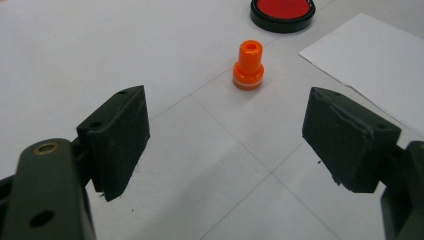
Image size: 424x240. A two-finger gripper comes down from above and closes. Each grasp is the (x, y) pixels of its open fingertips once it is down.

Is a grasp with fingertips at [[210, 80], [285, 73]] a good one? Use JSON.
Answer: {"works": true}

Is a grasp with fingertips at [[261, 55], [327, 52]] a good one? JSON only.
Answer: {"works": false, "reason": "misses"}

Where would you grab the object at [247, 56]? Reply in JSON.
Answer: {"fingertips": [[219, 71], [275, 78]]}

